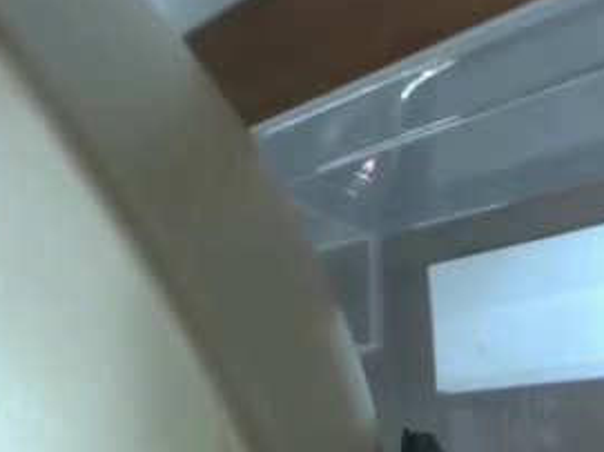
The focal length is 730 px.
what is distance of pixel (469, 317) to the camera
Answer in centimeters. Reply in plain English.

Pixel (469, 317) lies at roughly 38.3 cm from the camera.

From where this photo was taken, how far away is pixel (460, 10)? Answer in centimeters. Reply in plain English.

The camera sees pixel (460, 10) at a depth of 43.7 cm.

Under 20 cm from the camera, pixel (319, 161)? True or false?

false

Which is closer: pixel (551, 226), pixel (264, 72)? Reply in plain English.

For pixel (551, 226) versus pixel (264, 72), closer to the camera is pixel (551, 226).

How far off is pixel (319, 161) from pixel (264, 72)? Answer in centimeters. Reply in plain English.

Measured point to point, pixel (264, 72) and pixel (319, 161) are 24.7 cm apart.

